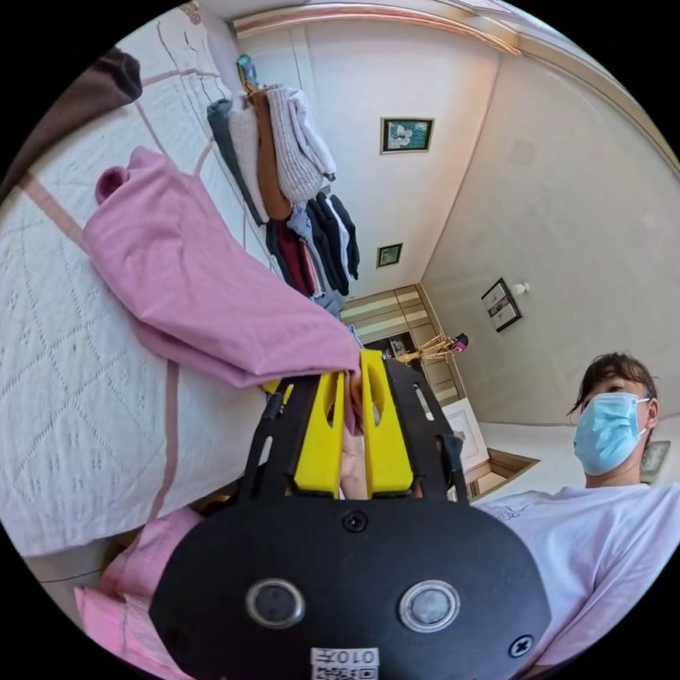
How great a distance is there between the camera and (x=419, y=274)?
172.99 inches

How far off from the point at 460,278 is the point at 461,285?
0.400 ft

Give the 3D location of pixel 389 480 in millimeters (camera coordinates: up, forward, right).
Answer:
(-44, 59, 16)

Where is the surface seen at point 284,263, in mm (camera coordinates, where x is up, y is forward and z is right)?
(305, 818, -218)

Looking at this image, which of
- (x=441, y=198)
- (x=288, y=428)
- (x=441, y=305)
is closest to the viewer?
(x=288, y=428)

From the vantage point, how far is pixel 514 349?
2464mm

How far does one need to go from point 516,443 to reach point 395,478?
337.1cm

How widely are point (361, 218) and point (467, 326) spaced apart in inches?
100.24

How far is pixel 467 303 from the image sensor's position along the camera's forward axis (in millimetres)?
3309

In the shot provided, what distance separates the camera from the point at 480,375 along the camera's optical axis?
3.390 metres

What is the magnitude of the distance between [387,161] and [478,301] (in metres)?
2.427

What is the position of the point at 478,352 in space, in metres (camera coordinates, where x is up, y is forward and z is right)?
(-0.187, 3.318, 2.420)

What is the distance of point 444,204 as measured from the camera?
2666 millimetres

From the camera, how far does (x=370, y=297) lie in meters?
4.852

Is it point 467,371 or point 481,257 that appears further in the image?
point 467,371

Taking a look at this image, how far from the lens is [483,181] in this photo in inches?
78.97

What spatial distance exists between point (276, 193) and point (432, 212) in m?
3.130

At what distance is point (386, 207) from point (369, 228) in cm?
39.0

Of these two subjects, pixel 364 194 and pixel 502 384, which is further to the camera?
pixel 502 384

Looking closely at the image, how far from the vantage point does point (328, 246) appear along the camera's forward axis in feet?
2.577

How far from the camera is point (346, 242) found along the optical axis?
793mm

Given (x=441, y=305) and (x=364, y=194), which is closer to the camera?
(x=364, y=194)

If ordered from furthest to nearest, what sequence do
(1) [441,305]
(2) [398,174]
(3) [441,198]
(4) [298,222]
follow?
(1) [441,305] > (3) [441,198] > (2) [398,174] > (4) [298,222]
